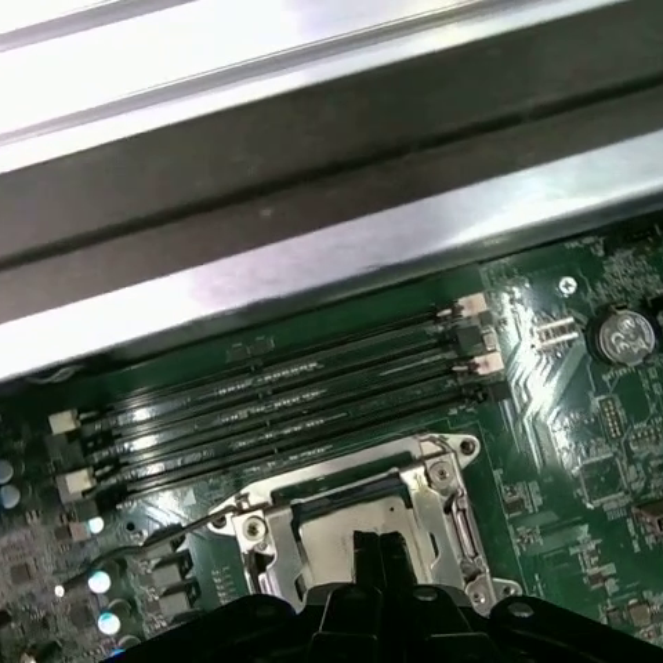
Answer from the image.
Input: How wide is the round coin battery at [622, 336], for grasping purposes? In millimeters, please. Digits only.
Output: 22
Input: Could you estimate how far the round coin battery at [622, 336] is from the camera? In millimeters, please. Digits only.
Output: 197
